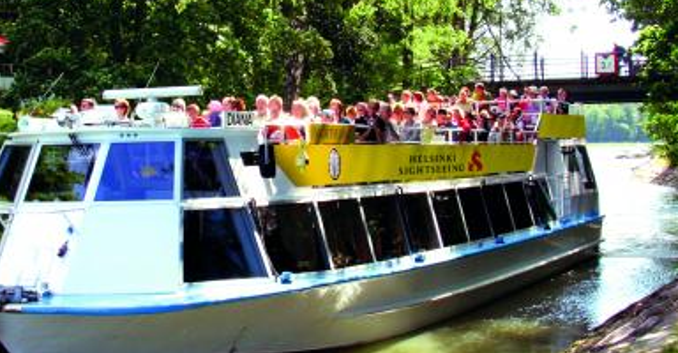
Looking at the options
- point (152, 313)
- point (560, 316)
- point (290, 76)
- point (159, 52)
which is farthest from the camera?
point (290, 76)

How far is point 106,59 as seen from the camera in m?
23.1

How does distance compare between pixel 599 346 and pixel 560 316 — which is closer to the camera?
pixel 599 346

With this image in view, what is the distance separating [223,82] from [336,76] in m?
6.56

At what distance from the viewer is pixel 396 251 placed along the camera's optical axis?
646 inches

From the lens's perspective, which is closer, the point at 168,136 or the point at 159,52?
the point at 168,136

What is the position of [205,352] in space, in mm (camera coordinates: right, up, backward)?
(-1609, -2115, -12439)

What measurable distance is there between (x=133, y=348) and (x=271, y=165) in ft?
9.41

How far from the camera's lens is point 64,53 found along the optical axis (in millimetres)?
21875

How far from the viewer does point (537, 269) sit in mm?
21359

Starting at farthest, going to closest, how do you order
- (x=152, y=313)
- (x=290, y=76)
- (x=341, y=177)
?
(x=290, y=76) → (x=341, y=177) → (x=152, y=313)

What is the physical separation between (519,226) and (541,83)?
27740mm

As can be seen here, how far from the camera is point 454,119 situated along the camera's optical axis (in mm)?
19579

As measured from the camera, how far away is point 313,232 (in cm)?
1433

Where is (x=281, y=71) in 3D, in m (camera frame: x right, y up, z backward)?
(-1.63, 2.98, -29.10)

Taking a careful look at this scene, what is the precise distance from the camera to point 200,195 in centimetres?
1272

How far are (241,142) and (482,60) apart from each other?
3543 cm

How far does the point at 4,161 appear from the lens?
1311cm

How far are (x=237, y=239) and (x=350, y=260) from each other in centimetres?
250

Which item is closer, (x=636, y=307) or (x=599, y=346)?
(x=599, y=346)

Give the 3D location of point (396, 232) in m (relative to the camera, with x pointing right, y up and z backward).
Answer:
(0.89, -0.87, -16.54)

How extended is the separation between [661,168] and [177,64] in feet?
158

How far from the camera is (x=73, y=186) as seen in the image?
12.4 metres
